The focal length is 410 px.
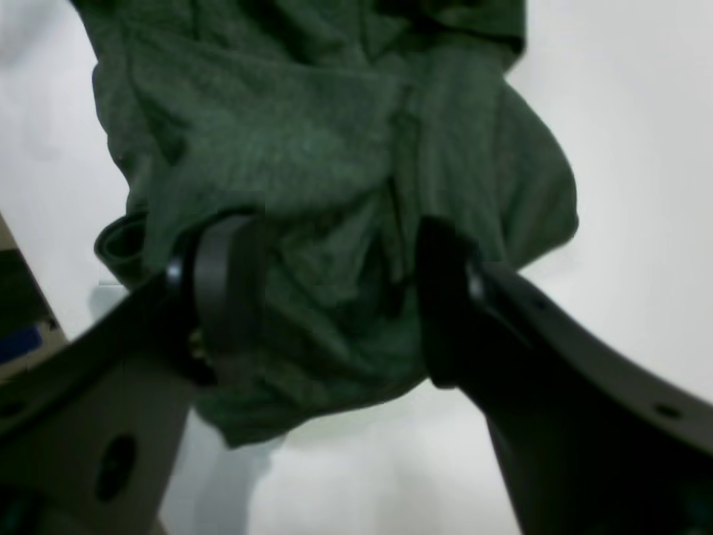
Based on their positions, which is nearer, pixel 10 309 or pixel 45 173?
pixel 45 173

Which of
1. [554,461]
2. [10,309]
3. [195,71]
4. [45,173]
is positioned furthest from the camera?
[10,309]

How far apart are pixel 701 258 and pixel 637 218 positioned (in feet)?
0.12

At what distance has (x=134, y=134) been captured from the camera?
0.540 ft

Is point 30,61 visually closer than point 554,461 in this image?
No

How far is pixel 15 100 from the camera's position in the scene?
17.9 cm

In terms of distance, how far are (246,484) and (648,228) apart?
22.6cm

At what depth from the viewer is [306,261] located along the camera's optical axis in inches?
4.95

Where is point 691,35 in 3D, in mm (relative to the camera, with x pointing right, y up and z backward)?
(153, 106, -182)

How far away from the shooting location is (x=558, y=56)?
181 mm

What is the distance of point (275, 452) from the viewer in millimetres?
192

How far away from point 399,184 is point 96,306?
15.4 cm

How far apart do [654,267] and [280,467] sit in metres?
0.20

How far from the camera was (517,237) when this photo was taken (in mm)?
146

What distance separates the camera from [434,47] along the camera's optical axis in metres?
0.15

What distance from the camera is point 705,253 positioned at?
0.19m

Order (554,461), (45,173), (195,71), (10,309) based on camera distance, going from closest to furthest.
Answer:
(554,461) → (195,71) → (45,173) → (10,309)

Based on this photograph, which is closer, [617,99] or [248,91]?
[248,91]

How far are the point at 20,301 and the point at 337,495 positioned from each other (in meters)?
0.27

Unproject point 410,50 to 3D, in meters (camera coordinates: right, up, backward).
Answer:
(0.019, 0.078, -0.145)

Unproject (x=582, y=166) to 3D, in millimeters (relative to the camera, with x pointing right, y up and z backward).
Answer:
(104, 47, -186)

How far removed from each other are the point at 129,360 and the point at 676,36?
0.812 feet

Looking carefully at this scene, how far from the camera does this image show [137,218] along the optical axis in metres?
0.16
